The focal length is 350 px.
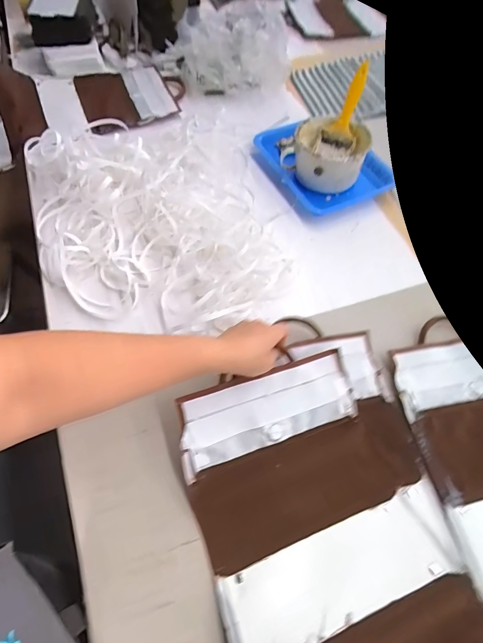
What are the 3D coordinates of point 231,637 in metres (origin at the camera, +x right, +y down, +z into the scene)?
(-0.011, 0.329, 0.368)

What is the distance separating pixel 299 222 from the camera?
0.683 meters

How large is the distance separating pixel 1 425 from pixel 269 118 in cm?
84.5

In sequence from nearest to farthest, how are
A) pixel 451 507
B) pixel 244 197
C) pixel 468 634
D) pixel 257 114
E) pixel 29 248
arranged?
pixel 468 634, pixel 451 507, pixel 244 197, pixel 257 114, pixel 29 248

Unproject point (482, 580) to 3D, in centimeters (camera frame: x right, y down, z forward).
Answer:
(28.3, 30.4, 41.5)

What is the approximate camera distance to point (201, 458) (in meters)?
0.444

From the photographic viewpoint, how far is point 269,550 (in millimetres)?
419

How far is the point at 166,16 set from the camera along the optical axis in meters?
0.814

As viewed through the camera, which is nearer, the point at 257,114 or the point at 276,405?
the point at 276,405

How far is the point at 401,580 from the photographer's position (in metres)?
0.379

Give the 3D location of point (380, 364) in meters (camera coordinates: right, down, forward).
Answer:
(0.212, 0.065, 0.539)

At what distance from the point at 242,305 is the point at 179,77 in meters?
0.723

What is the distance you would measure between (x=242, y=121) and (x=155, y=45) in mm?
314

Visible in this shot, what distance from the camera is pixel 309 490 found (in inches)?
17.46

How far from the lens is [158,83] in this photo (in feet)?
2.919

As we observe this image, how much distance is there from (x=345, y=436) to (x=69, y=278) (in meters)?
0.502

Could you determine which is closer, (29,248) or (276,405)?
(276,405)

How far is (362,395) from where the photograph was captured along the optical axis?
0.518 meters

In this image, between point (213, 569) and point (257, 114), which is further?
point (257, 114)

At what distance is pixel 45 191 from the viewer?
0.718 meters

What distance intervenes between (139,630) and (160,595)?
3.6cm

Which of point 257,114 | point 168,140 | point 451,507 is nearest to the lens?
point 451,507

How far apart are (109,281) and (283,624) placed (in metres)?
0.539
